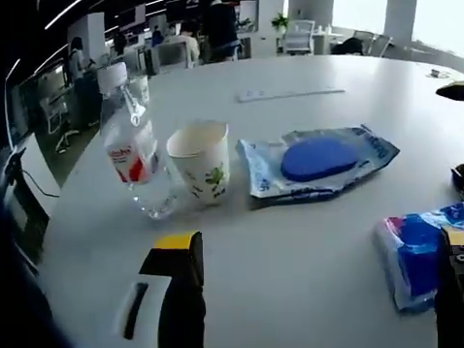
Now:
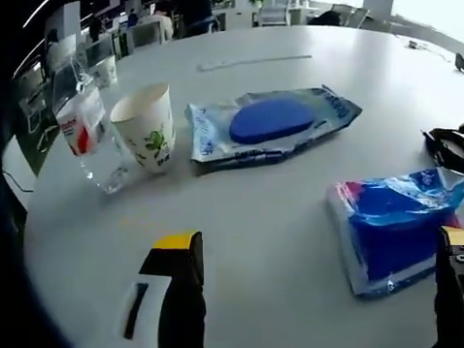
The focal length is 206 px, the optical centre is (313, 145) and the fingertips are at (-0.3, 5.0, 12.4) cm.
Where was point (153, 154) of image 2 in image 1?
[211, 188]
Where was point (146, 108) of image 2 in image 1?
[208, 147]
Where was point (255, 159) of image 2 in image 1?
[309, 196]
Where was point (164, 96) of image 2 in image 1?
[224, 137]
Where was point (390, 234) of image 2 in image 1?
[427, 260]
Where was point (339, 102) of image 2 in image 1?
[378, 142]
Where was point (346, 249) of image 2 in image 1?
[393, 274]
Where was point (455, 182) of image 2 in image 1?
out of view
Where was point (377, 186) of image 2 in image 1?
[415, 220]
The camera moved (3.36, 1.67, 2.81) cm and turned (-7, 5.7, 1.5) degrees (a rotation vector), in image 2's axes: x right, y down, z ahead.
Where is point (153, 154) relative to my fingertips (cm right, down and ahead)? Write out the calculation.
Same point in image 1: (211, 188)
Lens distortion: too large to triangulate
Depth ≈ 16.1 cm
Right of the camera ≈ -16.0 cm
Down from the camera ≈ 0.9 cm
Offset = (right, down, depth) - fingertips = (-16.0, 0.9, 16.1) - (-0.3, 5.0, 12.4) = (-15.7, -4.1, 3.7) cm
If I closed now, would that point be between the fingertips? no
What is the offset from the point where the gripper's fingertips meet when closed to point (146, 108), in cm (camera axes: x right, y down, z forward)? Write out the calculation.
Same point in image 1: (208, 147)
Lens distortion: too large to triangulate
Depth ≈ 13.6 cm
Right of the camera ≈ -14.9 cm
Down from the camera ≈ -3.4 cm
Offset = (right, down, depth) - fingertips = (-14.9, -3.4, 13.6) - (-0.3, 5.0, 12.4) = (-14.6, -8.4, 1.2) cm
If I closed now, would that point be between the fingertips? no
